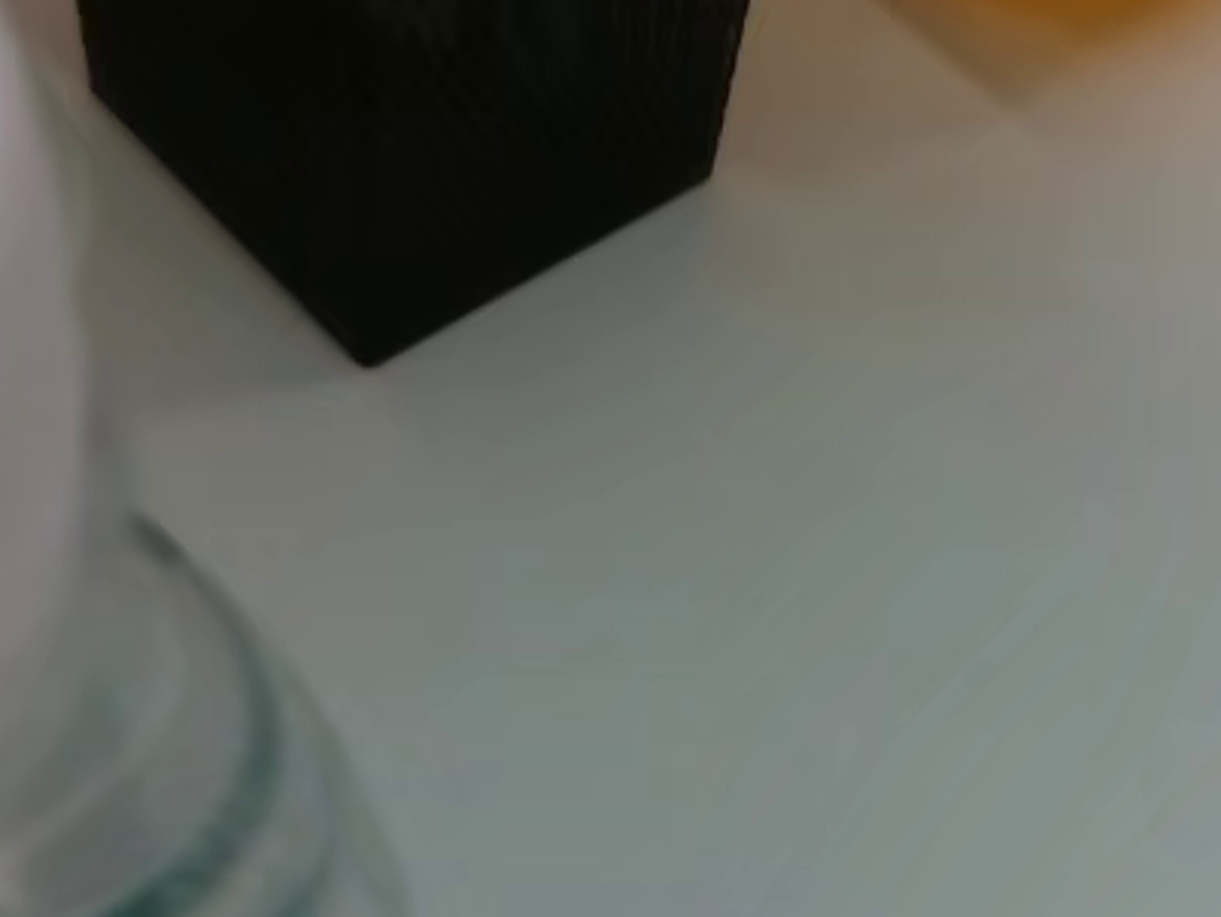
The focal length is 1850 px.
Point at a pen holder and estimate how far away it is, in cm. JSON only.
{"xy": [420, 119], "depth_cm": 24.0}
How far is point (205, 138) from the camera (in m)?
0.265
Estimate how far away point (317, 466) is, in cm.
26.3
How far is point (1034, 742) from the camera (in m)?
0.258
